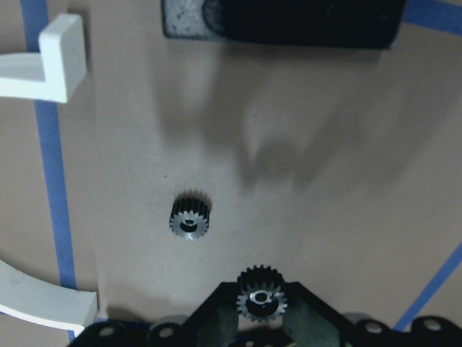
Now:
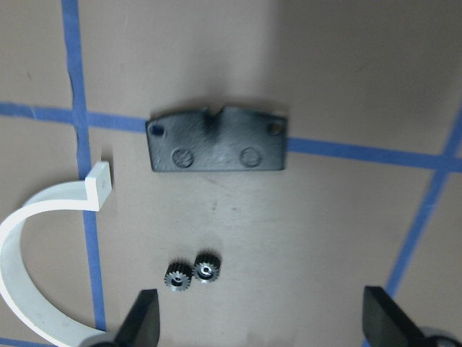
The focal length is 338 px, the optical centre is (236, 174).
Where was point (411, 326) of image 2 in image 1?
on the gripper
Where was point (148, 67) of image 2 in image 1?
out of view
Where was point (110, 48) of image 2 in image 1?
out of view
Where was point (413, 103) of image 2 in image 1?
out of view
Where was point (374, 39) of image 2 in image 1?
out of view
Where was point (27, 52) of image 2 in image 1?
out of view
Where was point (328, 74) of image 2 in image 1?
out of view
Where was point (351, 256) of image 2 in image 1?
[381, 217]
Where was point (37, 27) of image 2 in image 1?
out of view
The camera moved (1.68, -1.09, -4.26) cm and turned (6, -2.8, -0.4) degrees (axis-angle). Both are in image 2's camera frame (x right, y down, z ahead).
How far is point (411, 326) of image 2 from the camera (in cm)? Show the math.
Same point in image 1: it moves with the camera, so can't triangulate
Estimated depth ≈ 10.8 cm
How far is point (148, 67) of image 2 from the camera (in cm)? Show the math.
Same point in image 1: out of view, so can't triangulate
Estimated depth ≈ 18.2 cm
